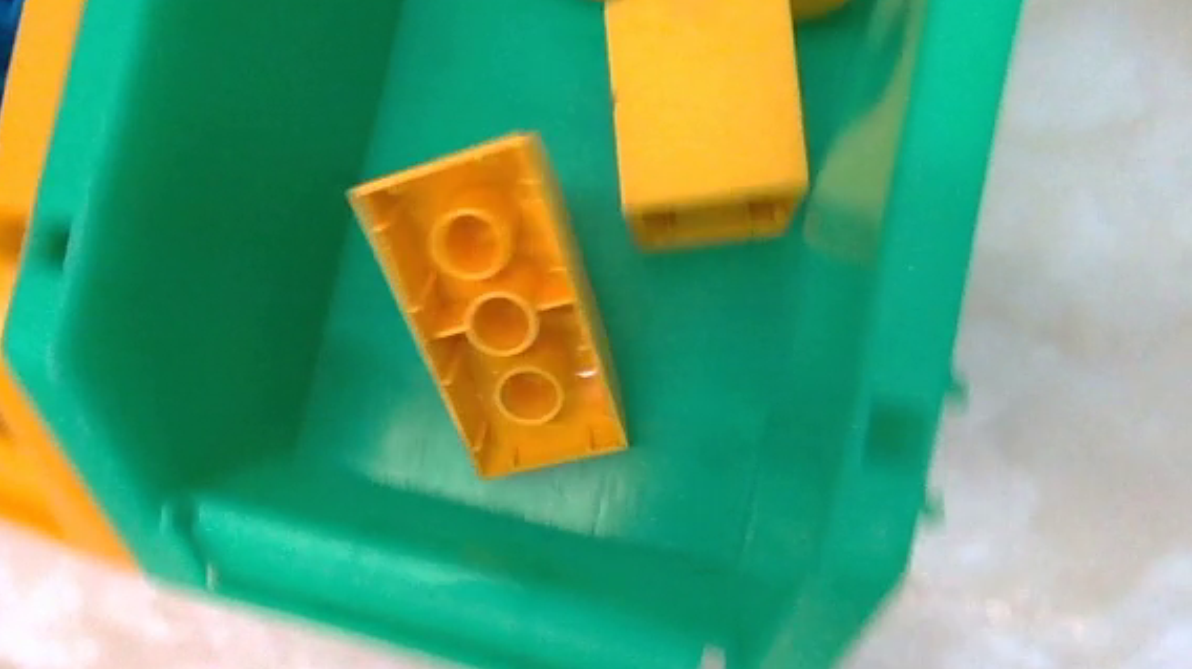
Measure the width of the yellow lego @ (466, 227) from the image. About 3.1 cm across.
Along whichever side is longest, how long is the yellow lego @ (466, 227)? Roughly 5.8 cm.
